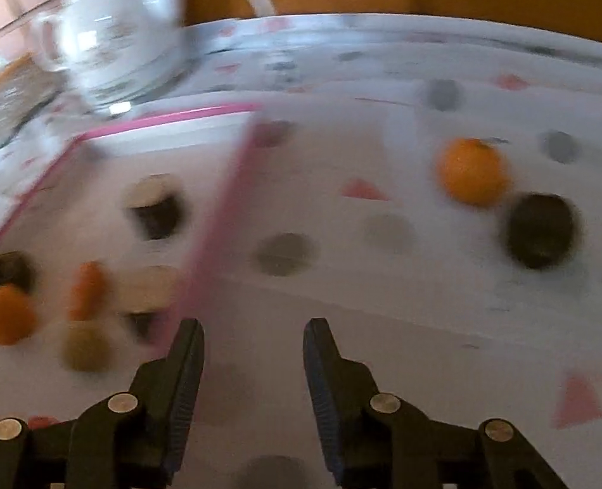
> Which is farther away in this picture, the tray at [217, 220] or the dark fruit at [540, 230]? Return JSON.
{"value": "tray"}
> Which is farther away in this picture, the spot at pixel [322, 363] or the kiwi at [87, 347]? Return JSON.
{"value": "kiwi at [87, 347]"}
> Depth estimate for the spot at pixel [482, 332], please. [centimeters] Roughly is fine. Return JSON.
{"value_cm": 16}
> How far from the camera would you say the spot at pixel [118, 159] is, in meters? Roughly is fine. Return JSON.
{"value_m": 0.31}
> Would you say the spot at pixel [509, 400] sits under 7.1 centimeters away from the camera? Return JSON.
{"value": false}
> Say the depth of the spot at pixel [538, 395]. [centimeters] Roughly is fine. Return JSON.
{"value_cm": 14}
